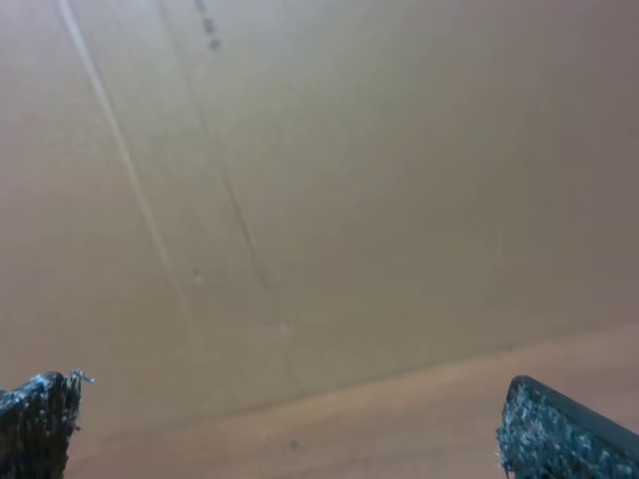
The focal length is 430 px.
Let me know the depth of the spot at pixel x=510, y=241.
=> 22.4 in.
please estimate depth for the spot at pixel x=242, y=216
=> 24.3 in.
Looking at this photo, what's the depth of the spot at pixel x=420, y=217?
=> 22.8 in.
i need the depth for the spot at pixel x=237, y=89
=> 22.9 in.
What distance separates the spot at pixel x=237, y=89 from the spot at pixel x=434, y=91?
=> 10.2 in.
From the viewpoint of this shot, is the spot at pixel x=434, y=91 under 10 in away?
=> No.
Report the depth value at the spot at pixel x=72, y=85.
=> 24.3 in.
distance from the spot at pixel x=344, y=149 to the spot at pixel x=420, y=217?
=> 5.3 in.
